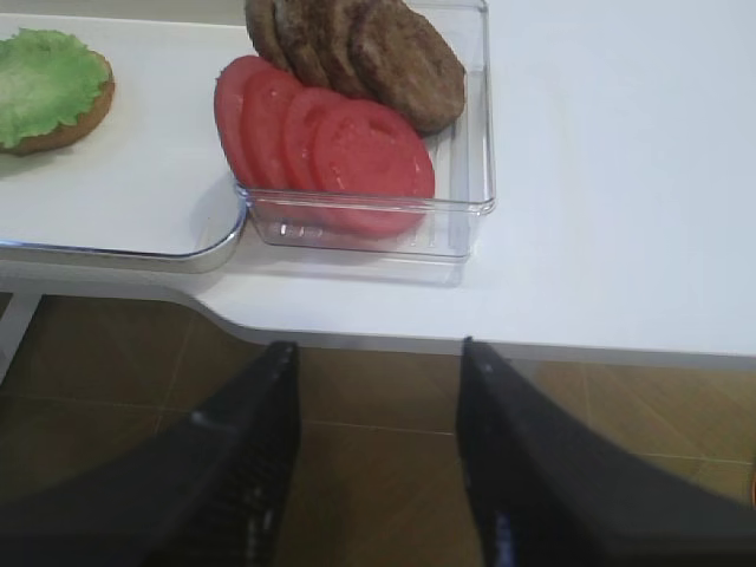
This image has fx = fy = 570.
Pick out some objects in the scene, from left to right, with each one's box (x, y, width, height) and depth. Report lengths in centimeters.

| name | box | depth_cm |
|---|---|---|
| white tray | [0, 14, 252, 258] | 35.7 |
| brown burger patty | [0, 53, 116, 103] | 36.4 |
| green lettuce leaf | [0, 30, 110, 119] | 38.5 |
| red tomato slice | [214, 56, 59, 131] | 29.0 |
| clear plastic container | [240, 0, 255, 262] | 37.9 |
| red tomato slice | [241, 69, 63, 120] | 30.8 |
| brown burger patty | [245, 0, 46, 71] | 33.0 |
| brown burger patty | [273, 0, 57, 87] | 33.0 |
| red tomato slice | [282, 87, 64, 104] | 32.0 |
| brown burger patty | [311, 0, 63, 99] | 35.1 |
| red tomato slice | [312, 100, 123, 137] | 32.8 |
| brown burger patty | [350, 0, 115, 133] | 36.3 |

